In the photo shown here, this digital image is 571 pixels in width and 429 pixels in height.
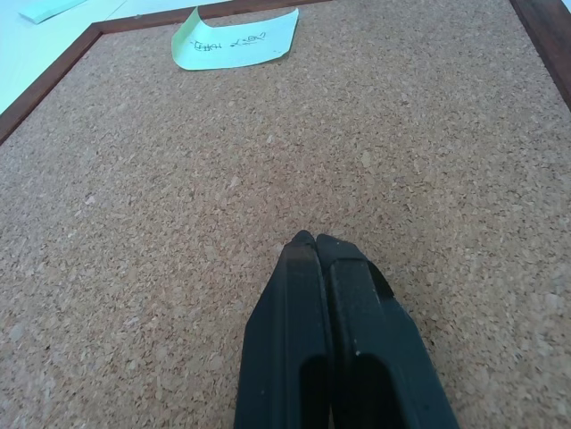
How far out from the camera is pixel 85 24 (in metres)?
0.31

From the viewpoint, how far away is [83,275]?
0.12 m

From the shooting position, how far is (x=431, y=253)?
0.324 ft

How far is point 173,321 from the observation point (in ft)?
0.33

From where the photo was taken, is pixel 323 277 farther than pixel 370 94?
No

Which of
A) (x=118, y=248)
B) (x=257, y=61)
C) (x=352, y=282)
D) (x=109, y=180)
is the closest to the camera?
(x=352, y=282)

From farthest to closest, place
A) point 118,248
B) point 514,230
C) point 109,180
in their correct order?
point 109,180
point 118,248
point 514,230

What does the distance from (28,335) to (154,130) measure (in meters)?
0.10

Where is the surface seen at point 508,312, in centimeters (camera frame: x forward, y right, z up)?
(8.5, 5.5, -2.4)

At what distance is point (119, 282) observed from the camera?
0.11 m

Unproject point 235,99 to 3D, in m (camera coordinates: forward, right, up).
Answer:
(0.165, -0.024, 0.055)

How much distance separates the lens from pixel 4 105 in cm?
23.8

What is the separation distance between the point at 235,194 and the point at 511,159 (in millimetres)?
94

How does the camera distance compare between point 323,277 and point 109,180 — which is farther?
point 109,180

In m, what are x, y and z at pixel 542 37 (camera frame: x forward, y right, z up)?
(0.147, 0.109, 0.077)

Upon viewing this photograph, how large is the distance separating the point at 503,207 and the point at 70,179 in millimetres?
168

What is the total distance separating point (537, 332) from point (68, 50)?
0.30m

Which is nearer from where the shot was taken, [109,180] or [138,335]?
[138,335]

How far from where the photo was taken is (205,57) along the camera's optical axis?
0.639 feet

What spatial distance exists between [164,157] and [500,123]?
131mm

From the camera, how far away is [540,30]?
0.492 feet

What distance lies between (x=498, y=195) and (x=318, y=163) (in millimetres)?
59

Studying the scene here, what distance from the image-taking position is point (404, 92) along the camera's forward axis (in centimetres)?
14.4
